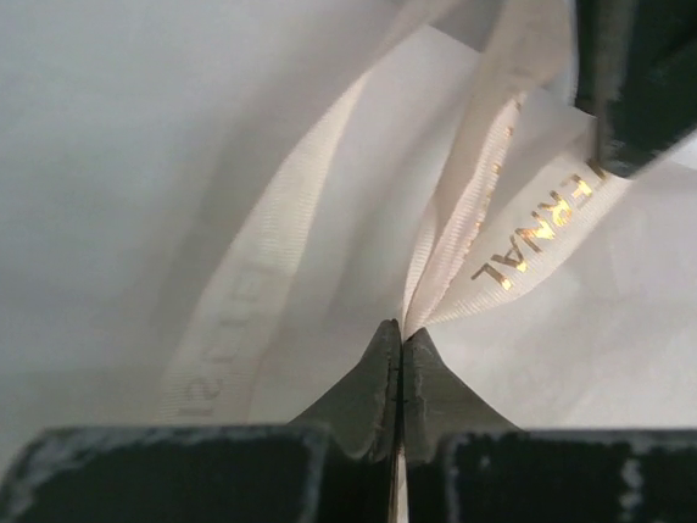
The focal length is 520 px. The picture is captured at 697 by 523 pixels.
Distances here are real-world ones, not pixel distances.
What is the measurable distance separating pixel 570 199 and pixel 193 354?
13.0cm

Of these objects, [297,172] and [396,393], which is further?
[297,172]

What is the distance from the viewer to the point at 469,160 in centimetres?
14.4

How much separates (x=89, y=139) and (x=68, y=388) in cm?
7.9

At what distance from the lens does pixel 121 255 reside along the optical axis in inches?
6.60

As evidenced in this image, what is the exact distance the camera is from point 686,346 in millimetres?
188

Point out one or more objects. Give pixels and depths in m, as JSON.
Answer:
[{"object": "paper", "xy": [34, 159], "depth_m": 0.159}, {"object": "cream ribbon", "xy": [498, 133], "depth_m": 0.144}]

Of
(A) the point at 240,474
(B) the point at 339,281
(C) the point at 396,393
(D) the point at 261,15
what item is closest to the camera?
(A) the point at 240,474

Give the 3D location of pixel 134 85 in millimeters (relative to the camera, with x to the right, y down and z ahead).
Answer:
(-60, -50, 156)

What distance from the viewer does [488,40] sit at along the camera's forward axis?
6.29 inches

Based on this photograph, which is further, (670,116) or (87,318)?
(87,318)

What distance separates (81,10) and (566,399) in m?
0.197

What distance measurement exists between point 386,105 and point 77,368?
5.06 inches

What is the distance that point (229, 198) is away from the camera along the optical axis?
0.166 metres

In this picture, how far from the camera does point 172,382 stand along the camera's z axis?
0.179m

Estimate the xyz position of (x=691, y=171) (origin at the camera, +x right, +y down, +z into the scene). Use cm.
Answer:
(12.4, -3.3, 17.6)

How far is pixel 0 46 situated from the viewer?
152 millimetres

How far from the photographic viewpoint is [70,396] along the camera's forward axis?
0.178 meters
